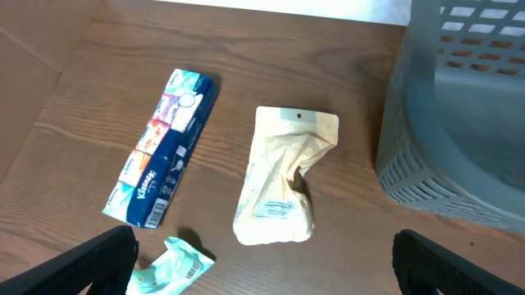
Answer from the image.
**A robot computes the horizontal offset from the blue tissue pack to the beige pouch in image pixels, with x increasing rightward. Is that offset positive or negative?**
positive

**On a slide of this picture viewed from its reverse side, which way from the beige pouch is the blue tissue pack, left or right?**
right

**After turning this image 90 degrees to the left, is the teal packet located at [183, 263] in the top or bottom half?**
bottom

